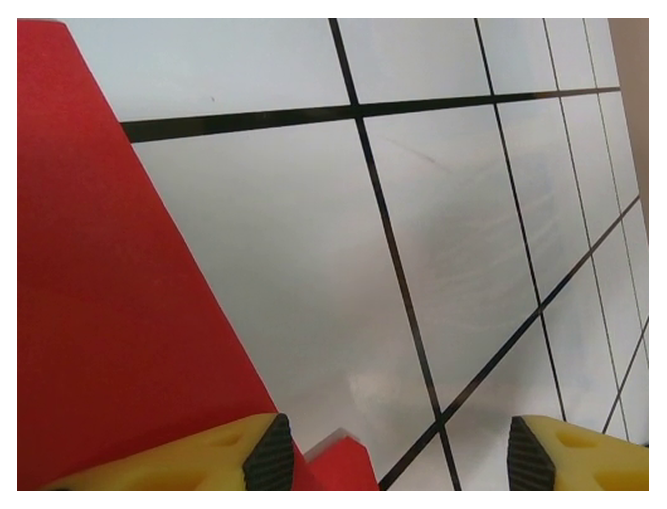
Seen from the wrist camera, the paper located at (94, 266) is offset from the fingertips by 5 cm to the left.
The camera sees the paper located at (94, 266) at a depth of 8 cm.
